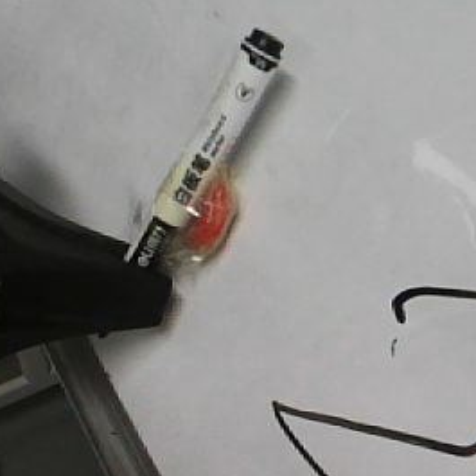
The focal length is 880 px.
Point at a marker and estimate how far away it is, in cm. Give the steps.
Position in the image: (236, 99)
Edges: (143, 267), (272, 36)
Apparent size = √((272 − 143)² + (267 − 36)²) = 265 px
Actual size ≈ 9.8 cm
Distance = focal length × actual size / apparent size = 880 × 9.8 / 265 = 32.5 cm
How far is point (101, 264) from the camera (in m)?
0.318
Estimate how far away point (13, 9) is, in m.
0.489
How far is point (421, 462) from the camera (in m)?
0.268
